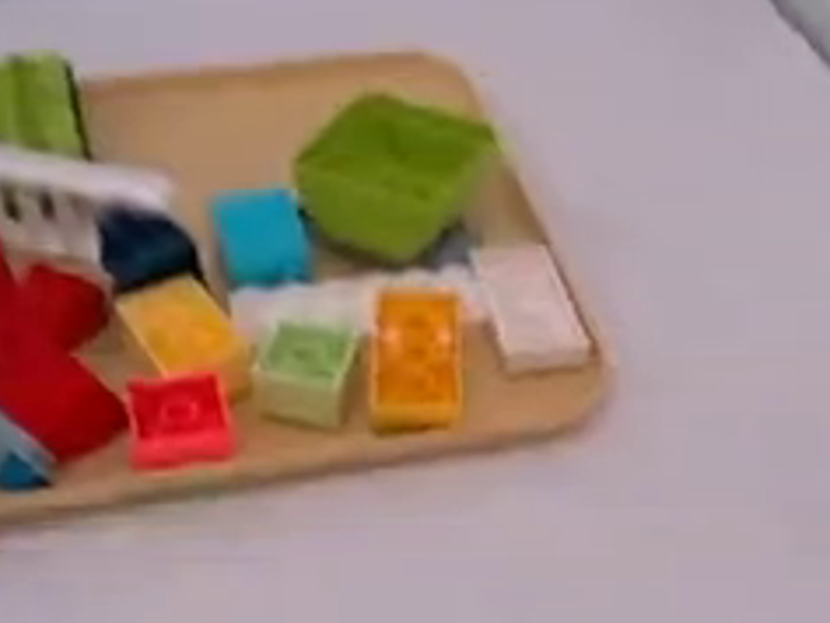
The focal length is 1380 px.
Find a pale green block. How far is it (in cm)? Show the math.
Position in the image: (306, 376)
Edge pixels: (258, 362), (351, 381)
Apparent size = sqrt((351 - 258)**2 + (381 - 362)**2) = 95 px
Real size ~ 3.4 cm
Depth = focal length * real size / apparent size = 1380 * 3.4 / 95 = 49.4 cm
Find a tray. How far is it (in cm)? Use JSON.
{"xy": [225, 131], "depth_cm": 63.4}
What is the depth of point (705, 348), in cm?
54.0
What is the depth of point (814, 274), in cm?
57.9
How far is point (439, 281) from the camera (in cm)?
54.3
